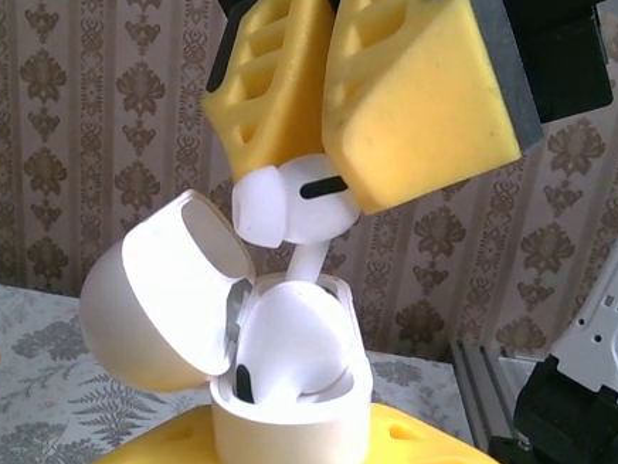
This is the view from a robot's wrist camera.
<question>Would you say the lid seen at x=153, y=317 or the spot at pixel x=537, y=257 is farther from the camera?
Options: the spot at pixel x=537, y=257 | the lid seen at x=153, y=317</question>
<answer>the spot at pixel x=537, y=257</answer>
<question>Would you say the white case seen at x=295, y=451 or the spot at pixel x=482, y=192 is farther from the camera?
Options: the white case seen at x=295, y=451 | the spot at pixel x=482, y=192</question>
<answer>the spot at pixel x=482, y=192</answer>
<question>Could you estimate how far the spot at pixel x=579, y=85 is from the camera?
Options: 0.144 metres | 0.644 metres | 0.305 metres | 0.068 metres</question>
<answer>0.144 metres</answer>
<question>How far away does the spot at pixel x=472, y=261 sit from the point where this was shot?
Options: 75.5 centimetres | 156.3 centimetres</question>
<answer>75.5 centimetres</answer>
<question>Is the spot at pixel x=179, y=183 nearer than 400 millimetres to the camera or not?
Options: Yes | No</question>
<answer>No</answer>
